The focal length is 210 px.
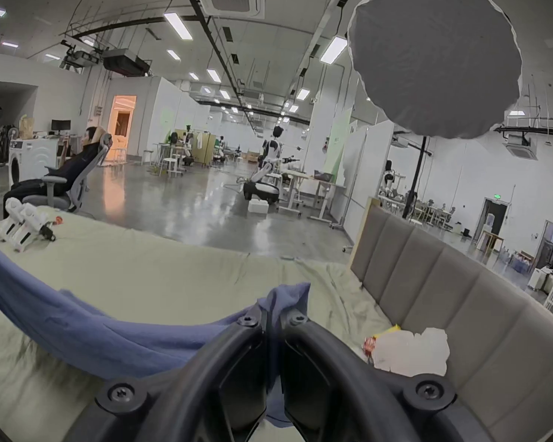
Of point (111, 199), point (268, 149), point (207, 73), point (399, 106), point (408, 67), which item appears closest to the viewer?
point (408, 67)

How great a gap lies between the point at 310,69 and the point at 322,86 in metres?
0.972

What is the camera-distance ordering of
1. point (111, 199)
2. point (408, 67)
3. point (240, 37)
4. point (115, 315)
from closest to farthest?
point (115, 315) < point (408, 67) < point (111, 199) < point (240, 37)

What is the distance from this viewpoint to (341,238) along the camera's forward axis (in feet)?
9.849

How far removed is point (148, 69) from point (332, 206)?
703.3 centimetres

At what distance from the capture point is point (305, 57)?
4700mm

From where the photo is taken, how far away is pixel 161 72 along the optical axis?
17.283 feet

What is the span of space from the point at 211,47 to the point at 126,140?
395.5 cm

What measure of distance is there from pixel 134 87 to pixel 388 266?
778.9 cm

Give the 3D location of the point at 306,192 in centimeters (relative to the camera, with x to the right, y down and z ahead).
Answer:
(75.2, -70.9, 524.0)

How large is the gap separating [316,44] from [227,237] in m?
5.805

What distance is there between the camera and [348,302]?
0.725 meters

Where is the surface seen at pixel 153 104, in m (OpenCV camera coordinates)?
(-3.774, -3.529, 5.113)

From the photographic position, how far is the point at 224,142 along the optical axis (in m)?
6.670

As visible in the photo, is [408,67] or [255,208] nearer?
[408,67]

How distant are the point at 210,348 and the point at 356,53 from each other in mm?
1102

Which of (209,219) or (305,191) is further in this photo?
(305,191)

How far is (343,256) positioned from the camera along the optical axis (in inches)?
93.75

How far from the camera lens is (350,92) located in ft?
16.549

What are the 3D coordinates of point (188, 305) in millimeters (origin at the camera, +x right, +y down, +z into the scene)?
(-266, 256, 574)

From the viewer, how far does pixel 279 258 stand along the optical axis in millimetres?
1001

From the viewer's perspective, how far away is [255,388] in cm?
7.4

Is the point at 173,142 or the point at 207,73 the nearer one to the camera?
the point at 173,142
